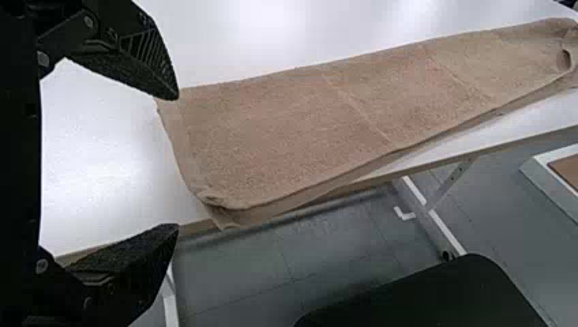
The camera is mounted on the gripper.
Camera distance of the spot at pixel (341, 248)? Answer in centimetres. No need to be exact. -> About 109 centimetres
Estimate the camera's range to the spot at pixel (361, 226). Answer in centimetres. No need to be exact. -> About 116 centimetres
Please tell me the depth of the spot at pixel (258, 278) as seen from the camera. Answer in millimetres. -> About 979 millimetres
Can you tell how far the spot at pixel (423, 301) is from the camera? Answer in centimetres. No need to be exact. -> About 64 centimetres
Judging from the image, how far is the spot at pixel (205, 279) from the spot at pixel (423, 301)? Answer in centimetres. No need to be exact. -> About 65 centimetres
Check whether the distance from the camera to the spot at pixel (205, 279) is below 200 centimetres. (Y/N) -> Y
